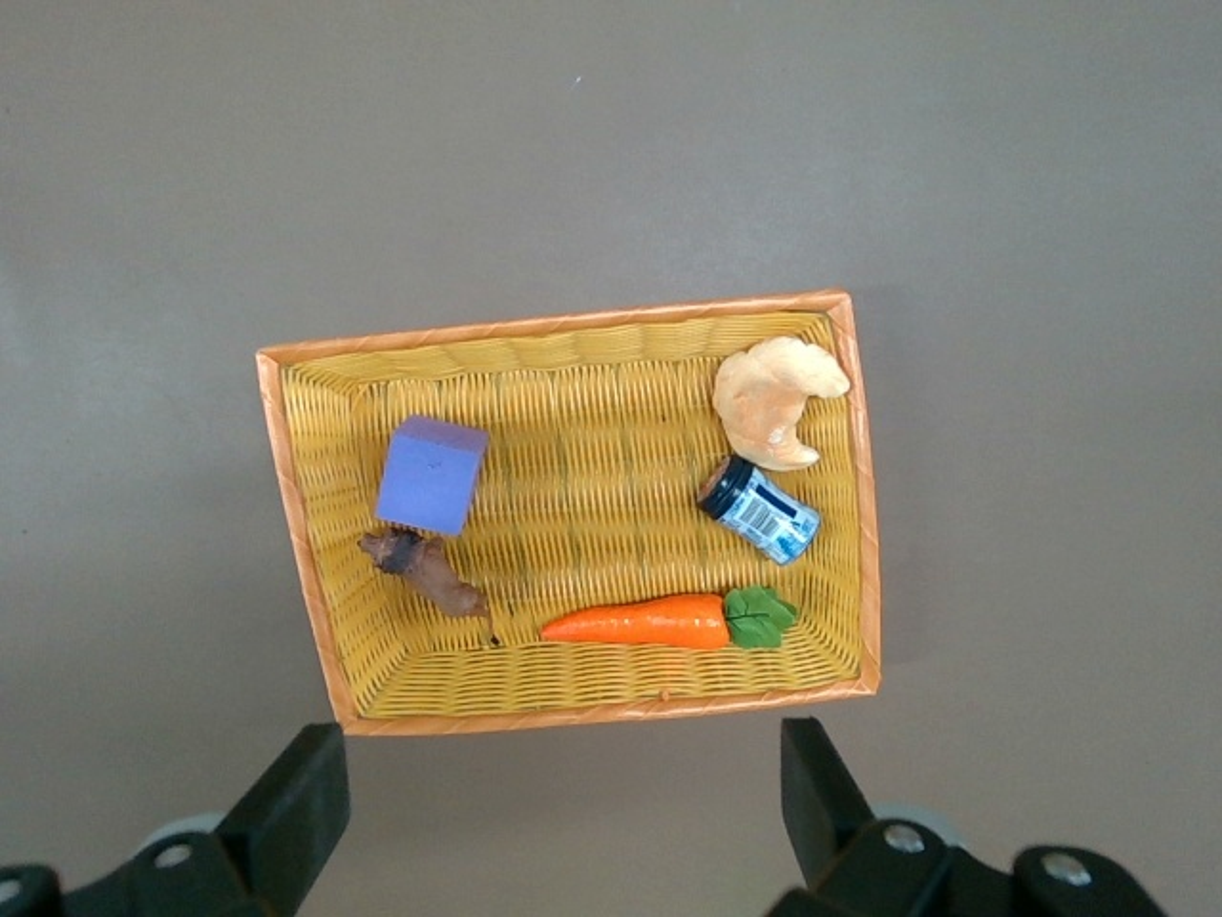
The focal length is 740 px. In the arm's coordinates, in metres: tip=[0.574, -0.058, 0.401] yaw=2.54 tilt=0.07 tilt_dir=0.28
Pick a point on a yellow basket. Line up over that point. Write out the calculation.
Yellow basket: at (592, 405)
Spot straight below the gripper: (619, 450)
Gap right in the picture: about -0.020 m
Gap up in the picture: about 0.034 m
Picture right, in the arm's axes = (cos(yaw), sin(yaw)) = (cos(2.54), sin(2.54)) = (-0.824, 0.566)
Picture up, in the arm's axes = (-sin(yaw), cos(yaw)) = (-0.566, -0.824)
Move = gap right * picture right + gap up * picture up = -0.020 * (-0.824, 0.566) + 0.034 * (-0.566, -0.824) = (-0.003, -0.039) m
Target = tip + move = (0.574, -0.058) + (-0.003, -0.039) = (0.571, -0.097) m
Length of the move = sqrt((-0.003)^2 + (-0.039)^2) = 0.039 m
Lined up before moving (within 0.02 m)? 0.039 >= 0.02, so no
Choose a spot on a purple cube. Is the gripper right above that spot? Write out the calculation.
Purple cube: at (434, 457)
Spot straight below the gripper: (619, 450)
Gap right in the picture: about -0.122 m
Gap up in the picture: about 0.008 m
Picture right, in the arm's axes = (cos(yaw), sin(yaw)) = (cos(2.54), sin(2.54)) = (-0.824, 0.566)
Picture up, in the arm's axes = (-sin(yaw), cos(yaw)) = (-0.566, -0.824)
Move = gap right * picture right + gap up * picture up = -0.122 * (-0.824, 0.566) + 0.008 * (-0.566, -0.824) = (0.096, -0.076) m
Target = tip + move = (0.574, -0.058) + (0.096, -0.076) = (0.670, -0.134) m
Length of the move = sqrt(0.096^2 + (-0.076)^2) = 0.122 m
Lined up (within 0.02 m)? 0.122 >= 0.02, so no
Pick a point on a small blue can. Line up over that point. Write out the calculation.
Small blue can: at (739, 497)
Spot straight below the gripper: (619, 450)
Gap right in the picture: about 0.084 m
Gap up in the picture: about -0.027 m
Picture right, in the arm's axes = (cos(yaw), sin(yaw)) = (cos(2.54), sin(2.54)) = (-0.824, 0.566)
Picture up, in the arm's axes = (-sin(yaw), cos(yaw)) = (-0.566, -0.824)
Move = gap right * picture right + gap up * picture up = 0.084 * (-0.824, 0.566) + (-0.027) * (-0.566, -0.824) = (-0.054, 0.070) m
Target = tip + move = (0.574, -0.058) + (-0.054, 0.070) = (0.520, 0.012) m
Length of the move = sqrt((-0.054)^2 + 0.070^2) = 0.088 m
Lined up before moving (within 0.02 m)? 0.088 >= 0.02, so no
